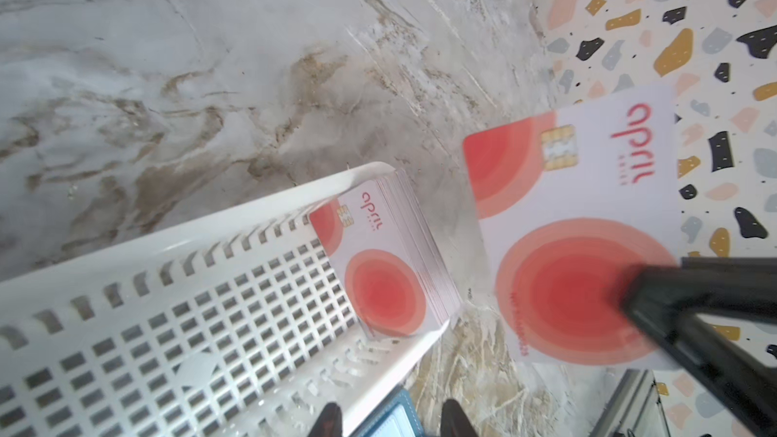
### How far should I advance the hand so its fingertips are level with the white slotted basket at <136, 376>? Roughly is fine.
It's 4 centimetres.

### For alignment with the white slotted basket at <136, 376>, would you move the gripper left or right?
Left, judging by the image.

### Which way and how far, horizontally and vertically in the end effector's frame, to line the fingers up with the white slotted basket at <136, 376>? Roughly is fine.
The gripper should go 10 centimetres to the left and 2 centimetres down.

